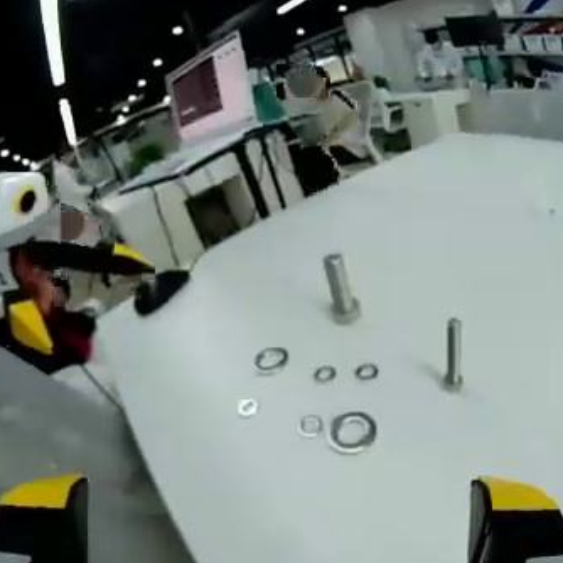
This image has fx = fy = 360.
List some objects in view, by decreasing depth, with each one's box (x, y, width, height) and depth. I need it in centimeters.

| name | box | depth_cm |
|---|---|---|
| computer monitor | [167, 32, 89, 111] | 75.7 |
| metal bolt | [324, 253, 37, 72] | 33.8 |
| metal washer | [255, 347, 35, 27] | 33.5 |
| metal washer | [298, 415, 26, 23] | 25.6 |
| metal bolt | [443, 319, 19, 72] | 23.6 |

